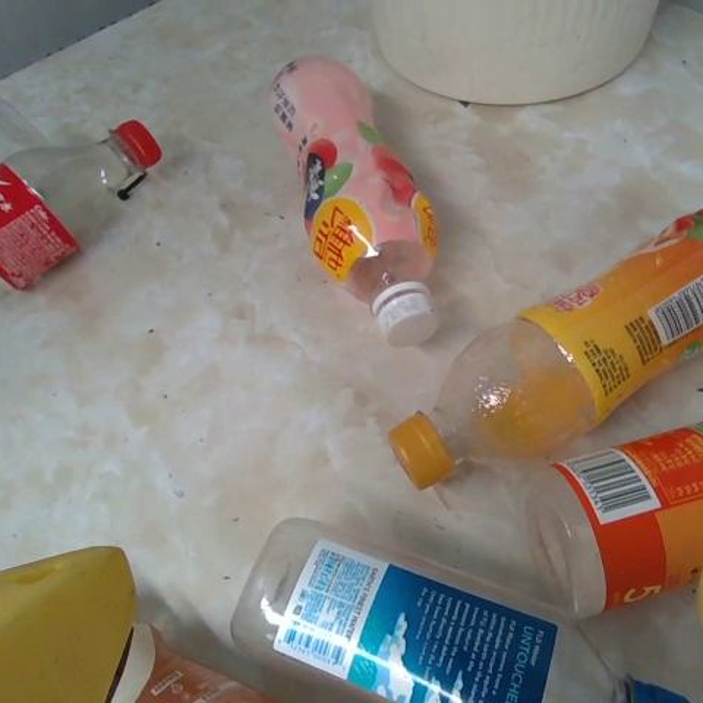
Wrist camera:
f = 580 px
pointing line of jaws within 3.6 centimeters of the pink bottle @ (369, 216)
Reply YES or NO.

YES

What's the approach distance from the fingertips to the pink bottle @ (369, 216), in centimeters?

Roughly 22.2 centimeters ahead of the tips.

